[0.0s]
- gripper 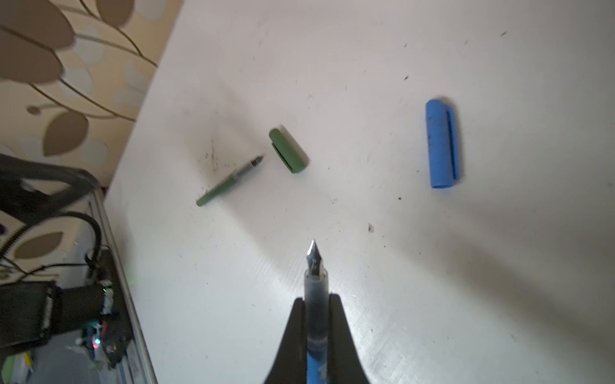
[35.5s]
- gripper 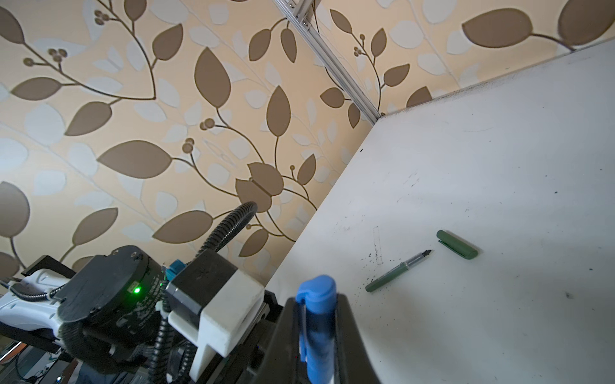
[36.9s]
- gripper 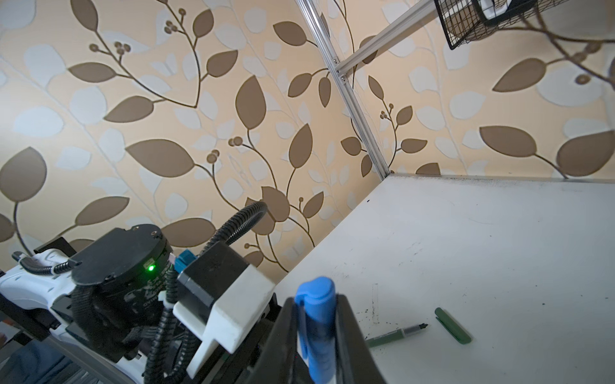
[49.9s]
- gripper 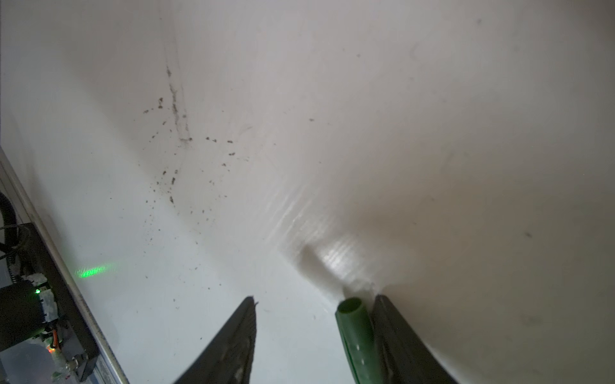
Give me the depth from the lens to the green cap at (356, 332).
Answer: Roughly 0.096 m from the viewpoint.
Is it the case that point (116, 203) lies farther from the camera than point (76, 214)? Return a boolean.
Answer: False
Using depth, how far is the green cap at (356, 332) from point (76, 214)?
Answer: Looks like 0.307 m.
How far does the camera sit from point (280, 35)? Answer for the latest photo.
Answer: Maybe 0.098 m.
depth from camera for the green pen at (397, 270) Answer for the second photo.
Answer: About 0.342 m from the camera.
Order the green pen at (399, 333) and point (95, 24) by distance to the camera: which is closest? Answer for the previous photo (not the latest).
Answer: The nearer one is the green pen at (399, 333).
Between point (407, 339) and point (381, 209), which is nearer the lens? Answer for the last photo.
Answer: I'd say point (407, 339).
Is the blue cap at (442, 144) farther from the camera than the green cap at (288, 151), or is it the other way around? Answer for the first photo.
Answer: The green cap is further away.
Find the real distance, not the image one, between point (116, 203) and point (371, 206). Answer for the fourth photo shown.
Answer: About 0.220 m apart.
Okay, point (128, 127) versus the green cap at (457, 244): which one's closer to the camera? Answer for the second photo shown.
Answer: The green cap at (457, 244) is the nearer one.
